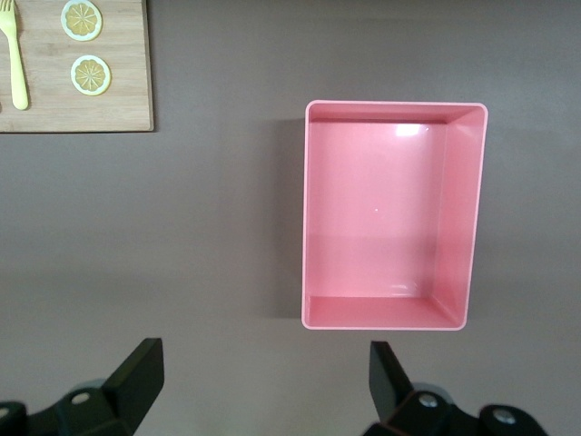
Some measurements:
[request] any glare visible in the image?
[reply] Yes, there's a small bright reflection near the top of the pink container's interior.
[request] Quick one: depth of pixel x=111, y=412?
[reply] about 105 millimeters
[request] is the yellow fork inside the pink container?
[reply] No, it's on the wooden board.
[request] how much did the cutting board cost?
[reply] Can't tell the price from a photo.
